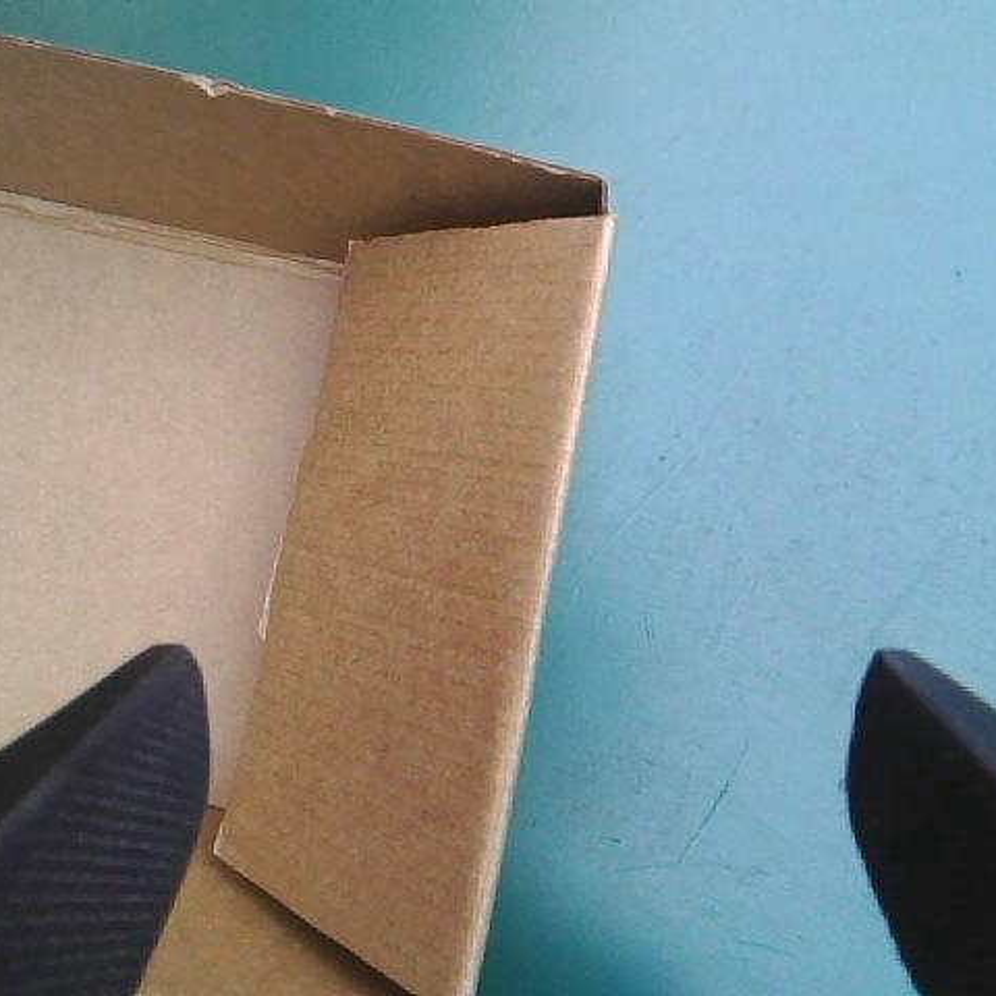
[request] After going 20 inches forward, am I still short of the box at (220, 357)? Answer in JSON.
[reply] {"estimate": false}
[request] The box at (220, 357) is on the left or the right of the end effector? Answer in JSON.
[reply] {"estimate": "left"}
